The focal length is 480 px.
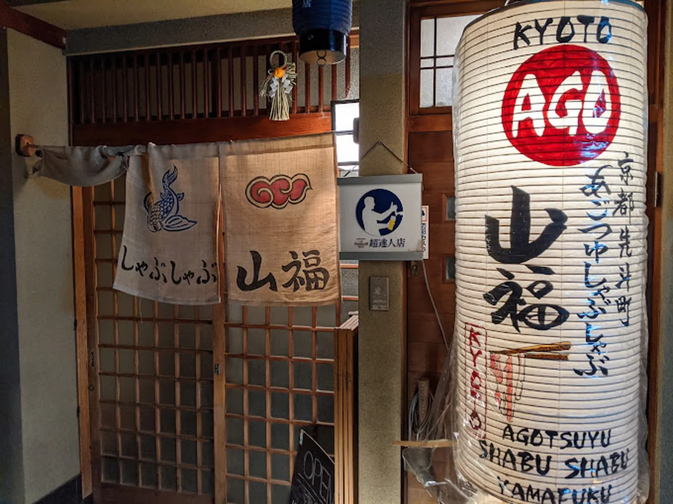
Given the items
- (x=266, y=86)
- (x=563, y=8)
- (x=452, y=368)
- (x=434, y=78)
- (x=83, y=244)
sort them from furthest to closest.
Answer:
(x=83, y=244), (x=266, y=86), (x=434, y=78), (x=452, y=368), (x=563, y=8)

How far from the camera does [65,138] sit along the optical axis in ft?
15.1

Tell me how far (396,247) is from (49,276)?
10.7 ft

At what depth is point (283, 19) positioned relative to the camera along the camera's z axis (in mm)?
3936

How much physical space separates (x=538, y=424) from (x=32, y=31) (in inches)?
192

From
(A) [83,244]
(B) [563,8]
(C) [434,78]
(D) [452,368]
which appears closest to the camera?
(B) [563,8]

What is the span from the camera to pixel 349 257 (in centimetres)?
347

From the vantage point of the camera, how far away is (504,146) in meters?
2.11

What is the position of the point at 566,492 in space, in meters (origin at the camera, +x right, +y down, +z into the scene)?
(0.99, 1.04, 2.08)

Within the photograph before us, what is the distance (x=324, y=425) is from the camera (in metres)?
4.25

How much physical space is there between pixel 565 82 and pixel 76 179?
3.68 meters

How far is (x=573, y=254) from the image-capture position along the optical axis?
2021 millimetres

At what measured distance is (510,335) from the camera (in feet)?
6.93

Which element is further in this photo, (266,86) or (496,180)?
(266,86)

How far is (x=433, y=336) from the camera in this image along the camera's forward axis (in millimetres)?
3492

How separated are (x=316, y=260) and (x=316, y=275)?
114 millimetres

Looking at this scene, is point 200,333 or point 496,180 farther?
point 200,333

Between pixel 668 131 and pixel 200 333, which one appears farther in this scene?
pixel 200 333

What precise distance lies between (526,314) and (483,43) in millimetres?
1217

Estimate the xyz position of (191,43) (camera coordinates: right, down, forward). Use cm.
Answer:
(-125, -180, 416)

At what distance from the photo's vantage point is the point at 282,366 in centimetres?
436

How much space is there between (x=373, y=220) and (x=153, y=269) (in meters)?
1.88

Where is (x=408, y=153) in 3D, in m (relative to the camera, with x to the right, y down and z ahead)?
(0.51, -0.71, 3.46)
